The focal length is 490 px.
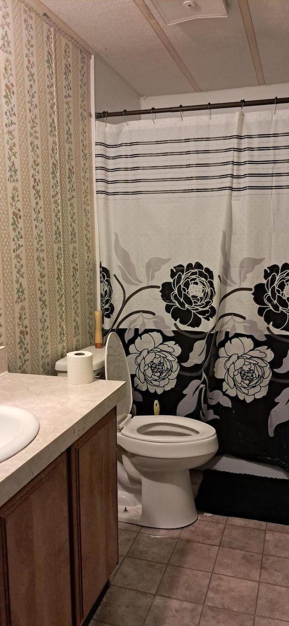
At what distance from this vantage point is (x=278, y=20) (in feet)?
6.59

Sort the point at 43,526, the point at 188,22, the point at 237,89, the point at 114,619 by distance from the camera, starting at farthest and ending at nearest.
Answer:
the point at 237,89, the point at 188,22, the point at 114,619, the point at 43,526

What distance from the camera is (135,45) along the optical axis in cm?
224

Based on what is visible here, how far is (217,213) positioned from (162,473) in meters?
1.25

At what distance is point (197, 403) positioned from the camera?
2578mm

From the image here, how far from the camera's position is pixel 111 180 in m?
2.52

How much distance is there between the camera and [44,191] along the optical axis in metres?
2.04

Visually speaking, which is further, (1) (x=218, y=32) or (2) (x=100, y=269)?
(2) (x=100, y=269)

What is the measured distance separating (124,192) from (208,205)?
0.44m

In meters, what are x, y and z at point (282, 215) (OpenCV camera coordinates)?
(0.65, -0.46, 2.32)

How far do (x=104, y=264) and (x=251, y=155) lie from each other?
900mm

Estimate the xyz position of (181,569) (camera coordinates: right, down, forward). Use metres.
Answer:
(0.15, 1.01, 1.94)

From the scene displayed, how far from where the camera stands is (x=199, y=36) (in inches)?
84.7

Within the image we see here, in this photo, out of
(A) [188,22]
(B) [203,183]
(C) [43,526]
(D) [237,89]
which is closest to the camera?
(C) [43,526]

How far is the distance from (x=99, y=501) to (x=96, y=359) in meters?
0.80

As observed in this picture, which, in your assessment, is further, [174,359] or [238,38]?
[174,359]

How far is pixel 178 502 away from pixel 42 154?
5.31 feet

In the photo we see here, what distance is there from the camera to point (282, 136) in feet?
7.42

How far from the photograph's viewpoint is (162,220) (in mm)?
2475

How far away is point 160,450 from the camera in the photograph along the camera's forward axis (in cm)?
211

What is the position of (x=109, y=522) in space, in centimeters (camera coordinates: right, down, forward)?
(-12, 70, 164)

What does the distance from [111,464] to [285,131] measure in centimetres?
166

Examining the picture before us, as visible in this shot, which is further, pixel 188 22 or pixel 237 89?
pixel 237 89
